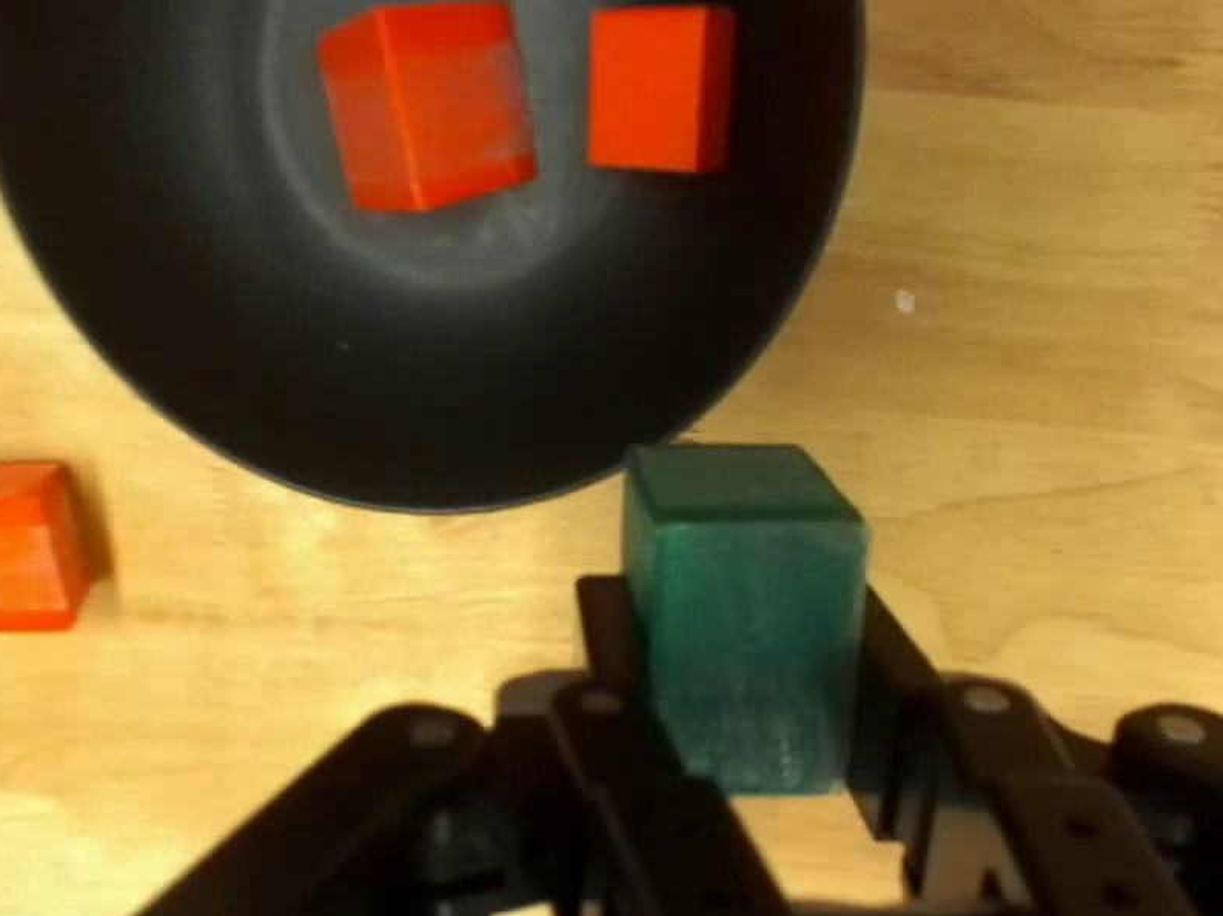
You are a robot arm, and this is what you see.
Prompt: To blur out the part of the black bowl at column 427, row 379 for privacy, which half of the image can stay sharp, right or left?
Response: right

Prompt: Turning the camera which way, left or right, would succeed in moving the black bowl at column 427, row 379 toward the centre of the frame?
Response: left

